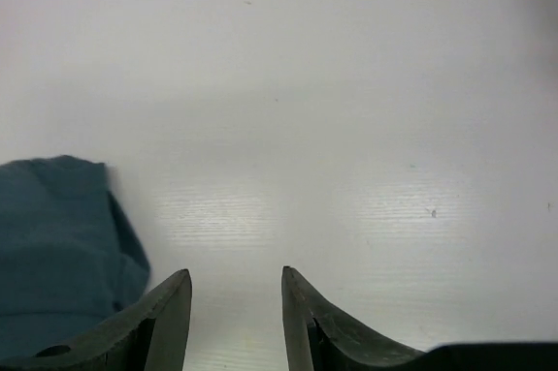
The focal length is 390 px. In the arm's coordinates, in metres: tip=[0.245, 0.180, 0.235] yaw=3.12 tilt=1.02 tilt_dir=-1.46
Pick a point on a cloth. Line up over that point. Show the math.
Cloth: at (41, 257)
Where the gripper would land: (293, 278)
Offset right in the picture ≈ -0.220 m
Offset up in the picture ≈ 0.020 m
Picture right, in the arm's axes = (cos(yaw), sin(yaw)) = (cos(3.12), sin(3.12)) = (-1.000, 0.022)
Picture up, in the arm's axes = (-sin(yaw), cos(yaw)) = (-0.022, -1.000)
Move = offset right * picture right + offset up * picture up = -0.220 * (-1.000, 0.022) + 0.020 * (-0.022, -1.000) = (0.220, -0.025) m
Goal = tip + move = (0.245, 0.180) + (0.220, -0.025) = (0.465, 0.155) m
Length of the move = sqrt(0.220^2 + (-0.025)^2) = 0.221 m
Lined up before the move (within 0.02 m)? 0.221 >= 0.02, so no
